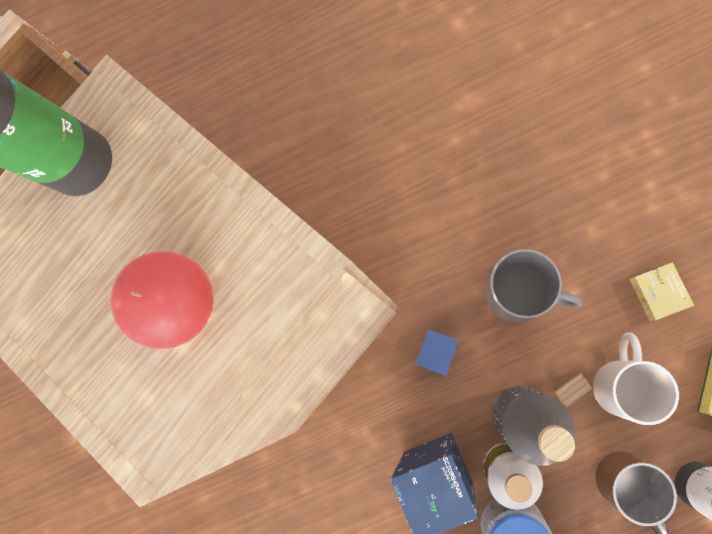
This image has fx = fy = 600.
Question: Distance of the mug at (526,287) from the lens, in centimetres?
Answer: 85.6cm

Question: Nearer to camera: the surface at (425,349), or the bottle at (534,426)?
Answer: The bottle at (534,426)

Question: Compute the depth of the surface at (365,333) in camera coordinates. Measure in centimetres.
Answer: 76.7cm

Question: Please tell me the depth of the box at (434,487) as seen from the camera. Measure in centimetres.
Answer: 65.5cm

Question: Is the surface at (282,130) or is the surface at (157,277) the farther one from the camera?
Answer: The surface at (282,130)

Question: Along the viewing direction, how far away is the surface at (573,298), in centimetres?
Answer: 75.9cm

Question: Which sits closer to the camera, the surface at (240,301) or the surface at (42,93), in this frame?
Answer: The surface at (240,301)

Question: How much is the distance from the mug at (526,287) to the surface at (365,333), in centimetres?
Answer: 25.5cm

